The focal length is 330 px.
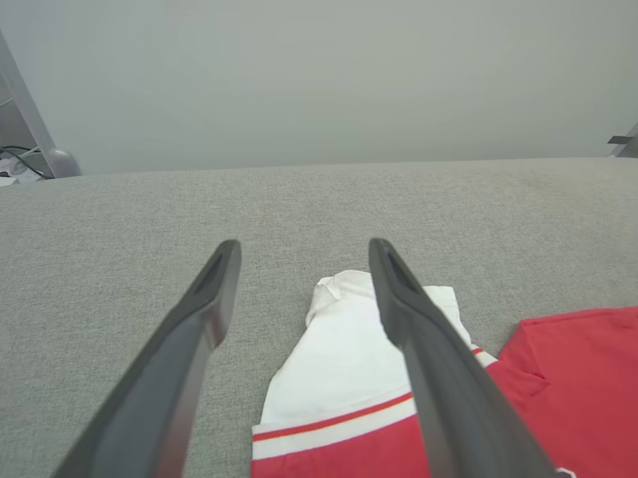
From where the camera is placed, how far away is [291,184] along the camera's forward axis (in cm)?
35.4

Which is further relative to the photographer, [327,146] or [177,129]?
[327,146]

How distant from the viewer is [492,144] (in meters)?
0.682

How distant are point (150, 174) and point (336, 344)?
286 mm

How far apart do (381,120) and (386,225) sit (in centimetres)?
34.3

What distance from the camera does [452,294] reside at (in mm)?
268

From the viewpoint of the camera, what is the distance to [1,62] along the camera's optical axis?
1.310 ft

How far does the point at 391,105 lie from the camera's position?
1.873 ft

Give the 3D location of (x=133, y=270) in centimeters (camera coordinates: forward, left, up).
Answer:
(24.6, 14.8, -2.5)

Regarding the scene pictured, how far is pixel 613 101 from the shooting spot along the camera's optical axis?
25.95 inches

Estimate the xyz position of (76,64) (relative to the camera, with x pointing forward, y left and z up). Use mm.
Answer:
(425, 354, 256)

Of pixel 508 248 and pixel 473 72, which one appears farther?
pixel 473 72

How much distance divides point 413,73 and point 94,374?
0.580m

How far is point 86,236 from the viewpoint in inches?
10.41

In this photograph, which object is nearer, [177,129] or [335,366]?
[335,366]

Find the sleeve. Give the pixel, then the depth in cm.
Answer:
(346, 351), 22.0 cm

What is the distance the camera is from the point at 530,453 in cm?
5.2

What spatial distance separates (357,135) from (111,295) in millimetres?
499
